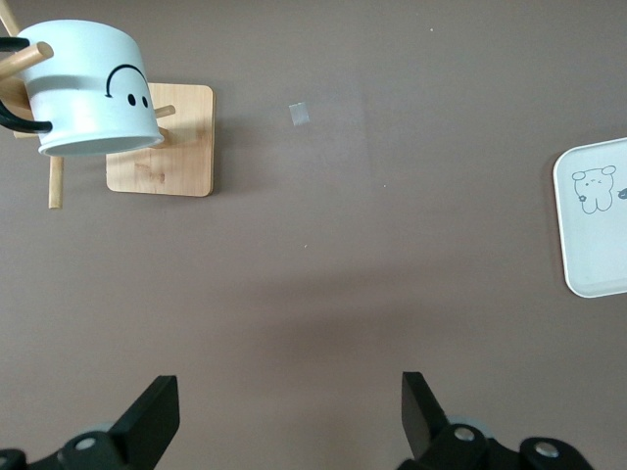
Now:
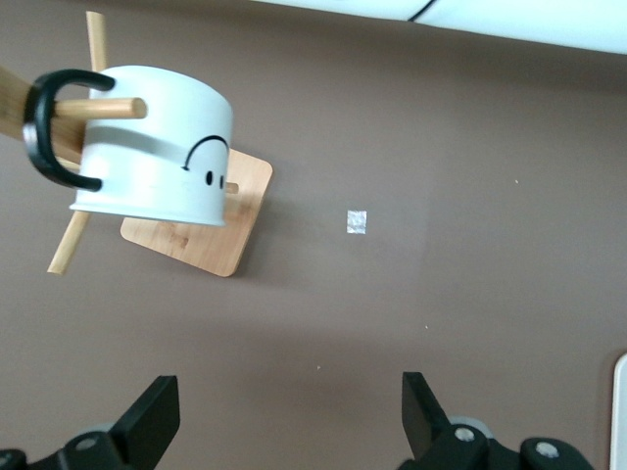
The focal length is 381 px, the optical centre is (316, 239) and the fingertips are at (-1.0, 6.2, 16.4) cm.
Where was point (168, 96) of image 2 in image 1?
[72, 40]
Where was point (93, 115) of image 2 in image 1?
[18, 67]
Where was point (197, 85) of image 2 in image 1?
[93, 26]
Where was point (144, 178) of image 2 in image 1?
[80, 111]
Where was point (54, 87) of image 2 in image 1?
out of view
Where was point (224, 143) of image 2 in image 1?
[136, 69]
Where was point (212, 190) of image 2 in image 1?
[137, 109]
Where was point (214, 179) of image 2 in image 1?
[136, 100]
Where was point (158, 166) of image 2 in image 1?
[86, 99]
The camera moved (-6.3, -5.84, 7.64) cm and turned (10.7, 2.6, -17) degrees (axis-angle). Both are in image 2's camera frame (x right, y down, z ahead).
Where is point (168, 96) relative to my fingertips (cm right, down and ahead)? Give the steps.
Match in image 1: (72, 40)
Lens distortion: small
Without the rotation = (72, 40) rotated by (-10.7, -2.6, 17) degrees = (126, 60)
Disparity in x = 126 - 168 = -42 px
Pixels from centre = 126 - 316 = -190 px
Depth = (focal length * move right - pixels from centre * move ahead) / disparity = (381 * (-6.3) - (-190) * 7.64) / (-42) = (-2400.3 - (-1451.6)) / (-42) = -948.7 / (-42) = 22.6 cm
Right of the camera: about -8.9 cm
Down from the camera: about -8.6 cm
Offset = (right, down, depth) - fingertips = (-8.9, -8.6, 22.6) - (-1.0, 6.2, 16.4) = (-7.9, -14.8, 6.2) cm
Between the fingers? no
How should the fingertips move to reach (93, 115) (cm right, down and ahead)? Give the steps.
Match in image 1: (18, 67)
Lens distortion: small
Without the rotation = (18, 67) rotated by (-10.7, -2.6, 17) degrees = (67, 66)
Disparity in y = 66 - 115 = -49 px
Pixels from centre = 66 - 239 = -173 px
Depth = (focal length * move down - pixels from centre * move ahead) / disparity = (381 * (-5.84) - (-173) * 7.64) / (-49) = (-2225.04 - (-1321.72)) / (-49) = -903.32 / (-49) = 18.4 cm
Right of the camera = (x - centre x) * depth / focal length = (93 - 316) * 18.4 / 381 = -10.8 cm
Down from the camera = (y - centre y) * depth / focal length = (115 - 239) * 18.4 / 381 = -6.0 cm
Offset = (right, down, depth) - fingertips = (-10.8, -6.0, 18.4) - (-1.0, 6.2, 16.4) = (-9.8, -12.2, 2.0) cm
Between the fingers? no
